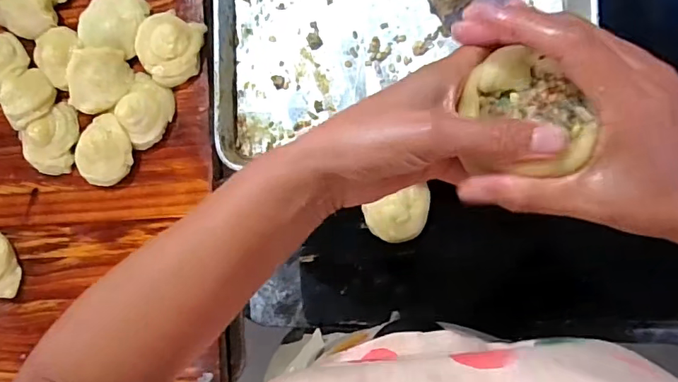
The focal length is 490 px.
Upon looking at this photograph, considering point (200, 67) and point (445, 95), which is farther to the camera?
point (200, 67)

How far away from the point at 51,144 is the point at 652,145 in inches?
23.26

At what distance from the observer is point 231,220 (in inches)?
10.24

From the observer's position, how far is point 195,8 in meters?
0.580

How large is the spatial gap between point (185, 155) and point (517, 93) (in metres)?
0.418

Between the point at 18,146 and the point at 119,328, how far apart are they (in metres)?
0.464

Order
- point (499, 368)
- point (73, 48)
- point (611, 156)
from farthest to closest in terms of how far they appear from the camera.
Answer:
point (73, 48) → point (499, 368) → point (611, 156)

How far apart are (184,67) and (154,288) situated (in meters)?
0.365

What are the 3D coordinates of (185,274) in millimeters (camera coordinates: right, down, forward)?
(-84, 45, 260)

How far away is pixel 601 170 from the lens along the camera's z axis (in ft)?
0.830

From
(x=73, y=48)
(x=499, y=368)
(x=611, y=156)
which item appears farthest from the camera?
(x=73, y=48)

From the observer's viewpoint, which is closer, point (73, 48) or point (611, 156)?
point (611, 156)

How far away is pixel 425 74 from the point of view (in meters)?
0.270

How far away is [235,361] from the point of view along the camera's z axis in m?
0.598

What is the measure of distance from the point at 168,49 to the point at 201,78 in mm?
50

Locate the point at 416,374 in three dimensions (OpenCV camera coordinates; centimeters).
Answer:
(4.0, 9.8, 27.6)

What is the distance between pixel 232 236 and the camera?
10.25 inches

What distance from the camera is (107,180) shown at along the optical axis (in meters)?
0.565

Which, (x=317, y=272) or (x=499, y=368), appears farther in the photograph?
(x=317, y=272)

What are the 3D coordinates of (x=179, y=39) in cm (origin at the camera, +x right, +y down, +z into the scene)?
(-18.7, -17.7, 55.2)

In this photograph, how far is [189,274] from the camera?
0.260 meters

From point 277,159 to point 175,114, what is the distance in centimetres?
36.5

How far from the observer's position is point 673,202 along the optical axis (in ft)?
0.829
